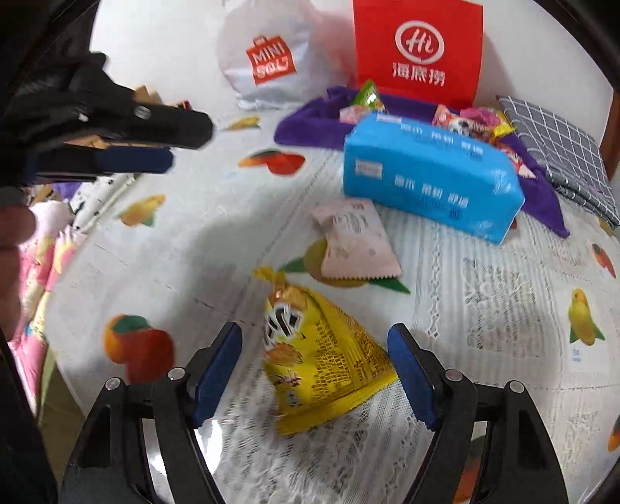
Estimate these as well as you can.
Point (215, 159) is how far from the camera in cm? Roughly is fine. Just the number.

29

Point (402, 409) is how far from the camera in cm? Roughly is fine. Just the number.

11

Point (378, 338) is how far from the camera in cm? Roughly is fine. Just the number.

13

Point (440, 312) is how far from the camera in cm? Roughly is fine. Just the number.

14

Point (430, 361) is how far from the camera in cm? Roughly is fine. Just the number.

8

Point (349, 439) is how far from the camera in cm? Roughly is fine. Just the number.

10

How far is point (494, 286) from where the picture was taken in cm? Roughly is fine. Just the number.

14

Between point (349, 439) and point (430, 361), what's the distance in cm? Roughly is fine. Just the number.

6

